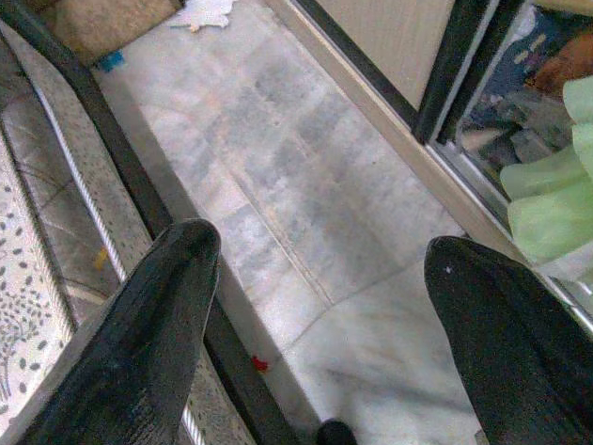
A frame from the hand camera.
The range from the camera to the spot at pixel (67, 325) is 34.5cm.
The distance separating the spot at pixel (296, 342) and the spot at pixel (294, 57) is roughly 61.8cm.
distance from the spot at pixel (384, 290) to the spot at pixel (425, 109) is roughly 32.4cm
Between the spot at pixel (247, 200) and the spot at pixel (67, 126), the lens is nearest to the spot at pixel (67, 126).
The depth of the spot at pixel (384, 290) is 70.4cm.
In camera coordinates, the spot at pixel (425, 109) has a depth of 63.4cm.
